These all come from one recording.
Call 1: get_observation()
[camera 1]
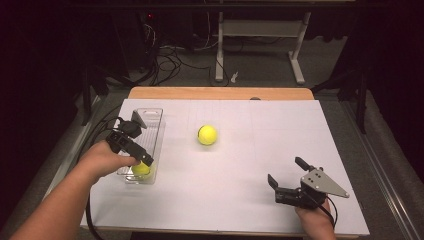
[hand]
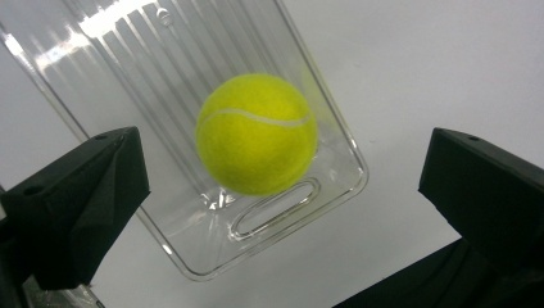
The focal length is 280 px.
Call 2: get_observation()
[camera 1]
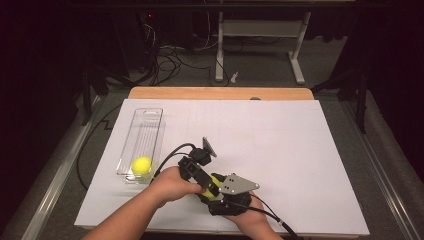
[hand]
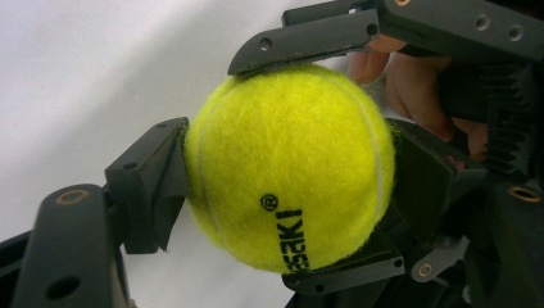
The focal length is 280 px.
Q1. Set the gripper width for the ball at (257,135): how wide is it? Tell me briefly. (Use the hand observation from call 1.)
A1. Looks like 6.0 centimetres.

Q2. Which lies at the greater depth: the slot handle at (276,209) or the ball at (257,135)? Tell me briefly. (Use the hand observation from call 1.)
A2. The slot handle sits farther back.

